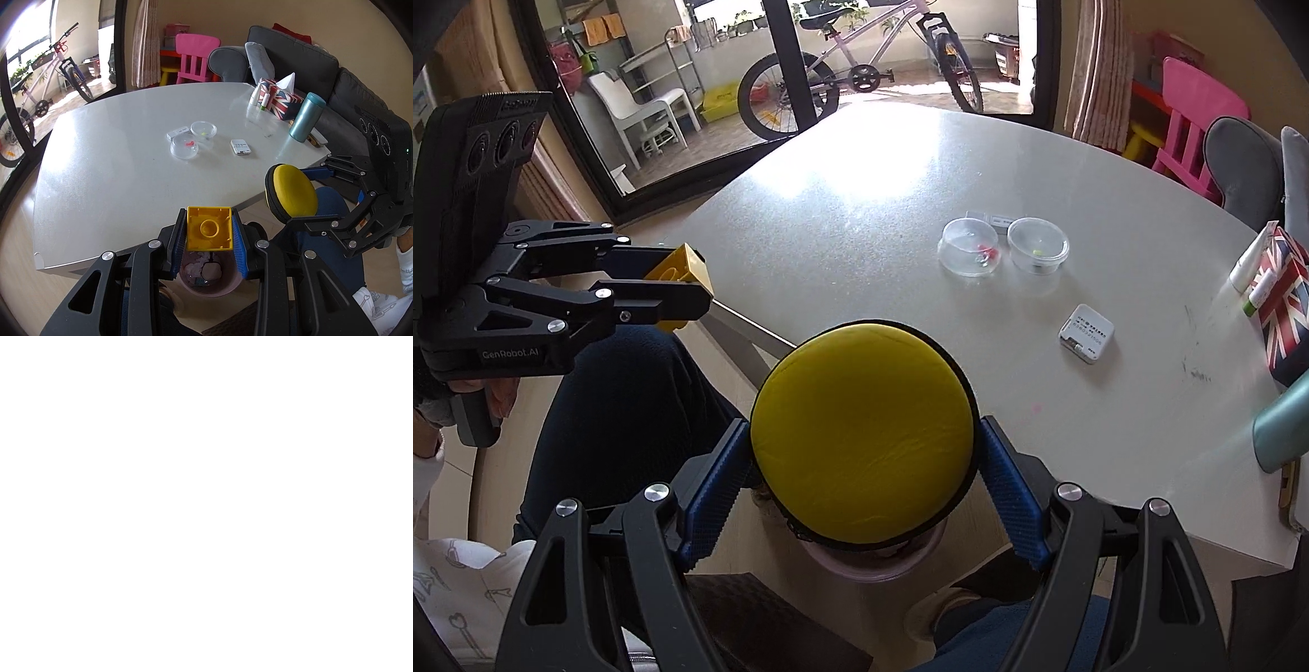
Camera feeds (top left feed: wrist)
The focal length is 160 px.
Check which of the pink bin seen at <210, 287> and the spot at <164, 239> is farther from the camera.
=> the pink bin seen at <210, 287>
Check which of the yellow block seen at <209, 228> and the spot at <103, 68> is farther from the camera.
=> the spot at <103, 68>
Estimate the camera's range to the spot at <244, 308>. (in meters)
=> 0.47 m
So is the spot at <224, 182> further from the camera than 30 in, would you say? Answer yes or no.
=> no
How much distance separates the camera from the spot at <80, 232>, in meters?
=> 0.19 m
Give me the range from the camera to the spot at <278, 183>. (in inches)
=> 6 in
